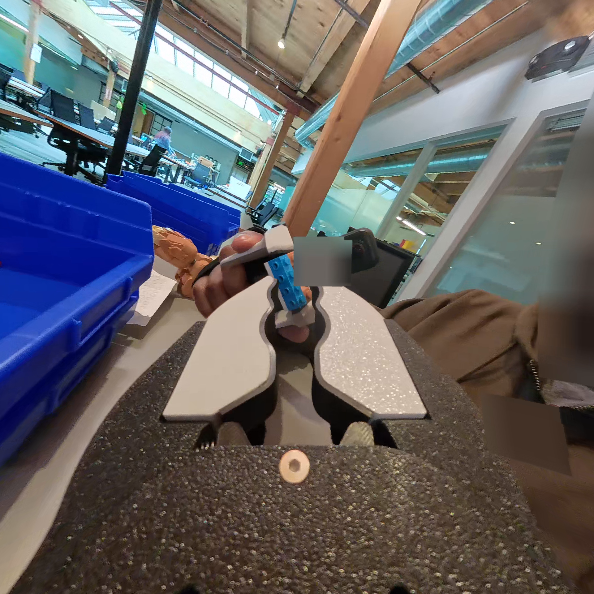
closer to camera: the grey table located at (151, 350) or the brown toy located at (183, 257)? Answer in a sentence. It's the grey table.
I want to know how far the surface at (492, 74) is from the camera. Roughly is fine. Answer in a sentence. I'd estimate 2.3 meters.
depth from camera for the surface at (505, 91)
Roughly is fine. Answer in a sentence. The depth is 2.1 meters.
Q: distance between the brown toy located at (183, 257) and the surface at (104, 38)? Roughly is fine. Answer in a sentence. I get 7.6 meters.
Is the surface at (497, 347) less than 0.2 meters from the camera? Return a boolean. false
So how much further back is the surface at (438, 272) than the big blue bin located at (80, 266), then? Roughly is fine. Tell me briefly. Something like 1.9 meters.
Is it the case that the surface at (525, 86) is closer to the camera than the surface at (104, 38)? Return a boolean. true
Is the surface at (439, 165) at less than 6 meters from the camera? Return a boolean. true
